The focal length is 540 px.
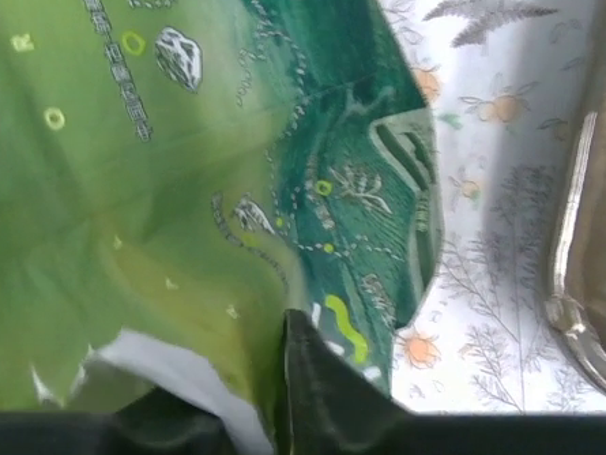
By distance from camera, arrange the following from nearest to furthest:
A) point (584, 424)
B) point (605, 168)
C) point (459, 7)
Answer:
point (584, 424), point (605, 168), point (459, 7)

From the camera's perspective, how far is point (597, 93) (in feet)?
0.657

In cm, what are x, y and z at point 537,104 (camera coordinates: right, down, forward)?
(11.5, -6.0, 27.2)

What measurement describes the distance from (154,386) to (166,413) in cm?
1.4

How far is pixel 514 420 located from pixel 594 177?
0.189m

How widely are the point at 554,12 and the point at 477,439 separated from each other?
0.283m

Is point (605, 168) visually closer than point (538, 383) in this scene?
Yes

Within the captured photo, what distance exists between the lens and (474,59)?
10.77 inches

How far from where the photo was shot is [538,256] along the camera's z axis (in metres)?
0.279

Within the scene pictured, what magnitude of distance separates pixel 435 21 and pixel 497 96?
0.049m

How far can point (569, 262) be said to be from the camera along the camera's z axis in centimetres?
20.5

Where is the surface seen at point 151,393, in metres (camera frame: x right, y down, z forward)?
(-0.025, 0.027, 0.086)

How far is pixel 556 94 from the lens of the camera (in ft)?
0.887

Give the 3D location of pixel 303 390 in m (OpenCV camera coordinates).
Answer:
(0.000, 0.028, 0.090)

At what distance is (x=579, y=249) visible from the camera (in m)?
0.202

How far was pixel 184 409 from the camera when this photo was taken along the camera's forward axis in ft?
0.262

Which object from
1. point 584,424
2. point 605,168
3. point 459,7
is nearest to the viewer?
point 584,424

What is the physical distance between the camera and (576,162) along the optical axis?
0.205 meters

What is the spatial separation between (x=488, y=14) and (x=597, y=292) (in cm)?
14.8

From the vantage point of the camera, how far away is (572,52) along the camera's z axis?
268mm

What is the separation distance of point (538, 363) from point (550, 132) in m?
0.119

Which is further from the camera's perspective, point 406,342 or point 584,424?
point 406,342
